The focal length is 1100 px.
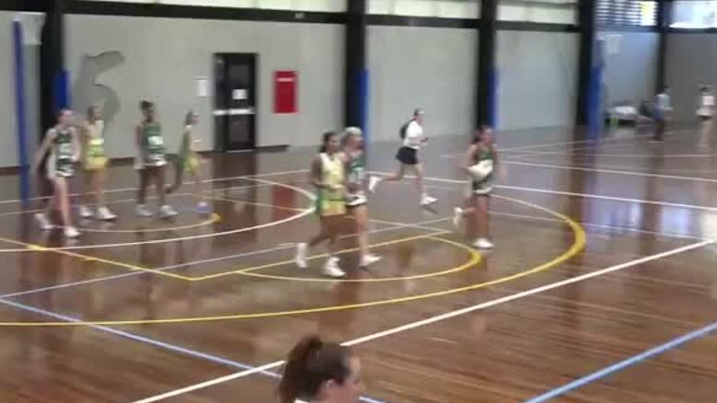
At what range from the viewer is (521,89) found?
117ft

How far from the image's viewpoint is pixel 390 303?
38.2 ft

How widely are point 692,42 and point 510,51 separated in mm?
9651

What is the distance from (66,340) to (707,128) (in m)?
26.1

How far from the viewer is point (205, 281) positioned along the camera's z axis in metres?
12.5

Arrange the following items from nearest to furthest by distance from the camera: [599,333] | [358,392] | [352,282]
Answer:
[358,392], [599,333], [352,282]

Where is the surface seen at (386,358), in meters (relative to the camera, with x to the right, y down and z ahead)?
(0.24, 1.38, 9.57)

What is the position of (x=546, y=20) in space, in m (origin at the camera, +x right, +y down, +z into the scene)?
(6.21, -5.97, 36.56)

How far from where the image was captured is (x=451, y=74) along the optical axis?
33272 millimetres

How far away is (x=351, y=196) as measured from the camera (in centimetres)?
1302

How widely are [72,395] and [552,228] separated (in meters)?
9.77

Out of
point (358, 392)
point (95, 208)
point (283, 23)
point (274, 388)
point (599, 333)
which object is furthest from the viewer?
point (283, 23)

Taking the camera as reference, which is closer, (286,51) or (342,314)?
(342,314)

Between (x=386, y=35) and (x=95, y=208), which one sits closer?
(x=95, y=208)

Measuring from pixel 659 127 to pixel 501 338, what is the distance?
24.6 meters

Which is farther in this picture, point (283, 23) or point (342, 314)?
point (283, 23)

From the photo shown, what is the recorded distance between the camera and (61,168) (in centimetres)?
1499

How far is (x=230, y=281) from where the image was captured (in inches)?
493

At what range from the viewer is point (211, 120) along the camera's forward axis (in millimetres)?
27025

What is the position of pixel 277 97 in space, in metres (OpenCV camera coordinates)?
(-2.09, -2.66, 28.46)

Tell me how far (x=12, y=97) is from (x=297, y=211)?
839 cm

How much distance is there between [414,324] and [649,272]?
4067 millimetres

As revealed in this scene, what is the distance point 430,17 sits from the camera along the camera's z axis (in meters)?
32.4
